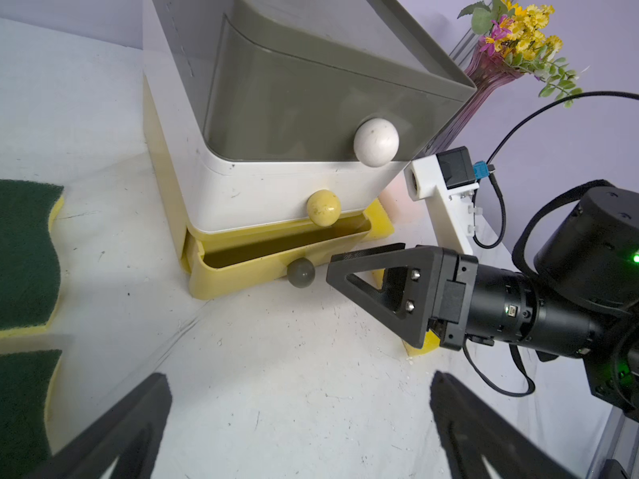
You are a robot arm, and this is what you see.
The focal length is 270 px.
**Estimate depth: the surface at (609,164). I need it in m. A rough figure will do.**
The camera is 0.53 meters from the surface at (609,164).

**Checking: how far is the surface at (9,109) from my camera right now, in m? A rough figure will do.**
I'd say 0.24 meters.

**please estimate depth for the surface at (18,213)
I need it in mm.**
Estimated at 190 millimeters.

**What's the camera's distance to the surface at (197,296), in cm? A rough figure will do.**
It's about 24 centimeters away.

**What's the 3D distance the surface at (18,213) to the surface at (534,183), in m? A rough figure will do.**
Straight line: 0.82 meters.

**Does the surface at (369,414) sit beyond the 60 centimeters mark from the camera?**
No.

